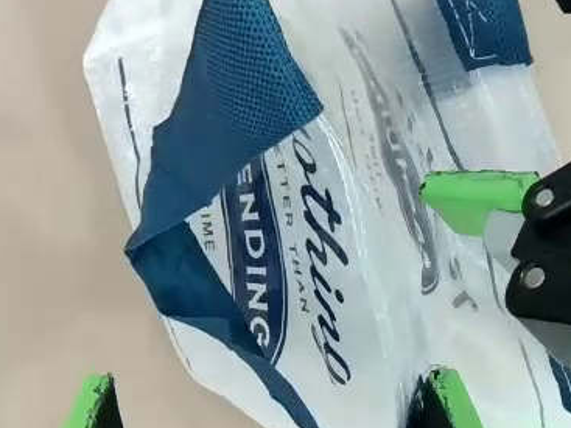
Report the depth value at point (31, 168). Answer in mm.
approximately 340 millimetres
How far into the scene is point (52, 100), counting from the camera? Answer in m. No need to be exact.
approximately 0.34 metres
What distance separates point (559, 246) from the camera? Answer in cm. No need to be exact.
approximately 10 centimetres
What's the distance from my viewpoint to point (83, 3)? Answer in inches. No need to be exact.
approximately 14 inches
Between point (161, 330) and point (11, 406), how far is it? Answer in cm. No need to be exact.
approximately 12 centimetres
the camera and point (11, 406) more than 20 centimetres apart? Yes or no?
yes
